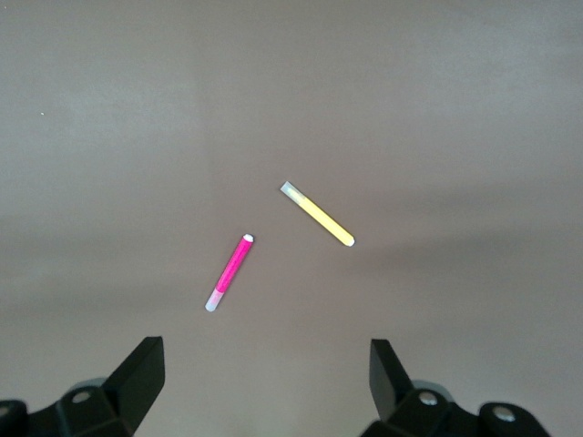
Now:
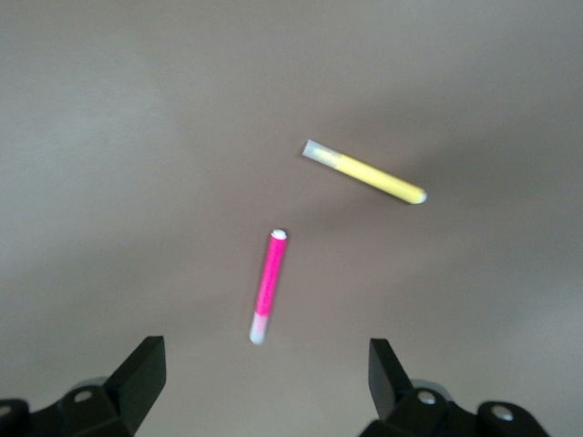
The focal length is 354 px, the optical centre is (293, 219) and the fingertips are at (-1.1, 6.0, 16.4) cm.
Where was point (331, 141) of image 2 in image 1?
[301, 187]
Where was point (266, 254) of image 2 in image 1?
[236, 249]
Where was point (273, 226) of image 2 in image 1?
[246, 231]
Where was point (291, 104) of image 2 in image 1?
[282, 155]
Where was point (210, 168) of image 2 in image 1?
[216, 180]
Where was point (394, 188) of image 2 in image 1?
[335, 230]
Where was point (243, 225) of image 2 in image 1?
[226, 224]
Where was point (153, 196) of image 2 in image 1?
[171, 187]
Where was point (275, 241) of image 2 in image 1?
[244, 242]
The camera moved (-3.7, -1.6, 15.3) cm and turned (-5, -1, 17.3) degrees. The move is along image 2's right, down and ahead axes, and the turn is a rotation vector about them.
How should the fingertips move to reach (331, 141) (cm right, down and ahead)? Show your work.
In image 1: (301, 187)
Lens distortion: small
Without the rotation = (301, 187) rotated by (5, 1, -17.3) degrees = (293, 154)
Disparity in x = 293 - 331 = -38 px
Pixels from centre = 293 - 293 = 0 px
Depth = (focal length · move right - pixels from centre · move ahead) / disparity = (354 · (-3.7) - 0 · 15.3) / (-38) = (-1309.8 - 0) / (-38) = -1309.8 / (-38) = 34.5 cm
Right of the camera = (x - centre x) · depth / focal length = (331 - 293) · 34.5 / 354 = 3.7 cm
Down from the camera = (y - centre y) · depth / focal length = (141 - 219) · 34.5 / 354 = -7.6 cm
From the fingertips = (right, down, depth) - fingertips = (3.7, -7.6, 34.5) - (-1.1, 6.0, 16.4) = (4.8, -13.6, 18.1) cm
If I closed now, would that point be between the fingertips? no
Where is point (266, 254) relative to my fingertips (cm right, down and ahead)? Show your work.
In image 1: (236, 249)
Lens distortion: small
Without the rotation = (236, 249) rotated by (5, 1, -17.3) degrees = (249, 233)
Disparity in y = 233 - 254 = -21 px
Pixels from centre = 233 - 219 = 14 px
Depth = (focal length · move down - pixels from centre · move ahead) / disparity = (354 · (-1.6) - 14 · 15.3) / (-21) = (-566.4 - 214.2) / (-21) = -780.6 / (-21) = 37.2 cm
Right of the camera = (x - centre x) · depth / focal length = (266 - 293) · 37.2 / 354 = -2.8 cm
Down from the camera = (y - centre y) · depth / focal length = (254 - 219) · 37.2 / 354 = 3.7 cm
From the fingertips = (right, down, depth) - fingertips = (-2.8, 3.7, 37.2) - (-1.1, 6.0, 16.4) = (-1.7, -2.3, 20.8) cm
If I closed now, would that point be between the fingertips? no
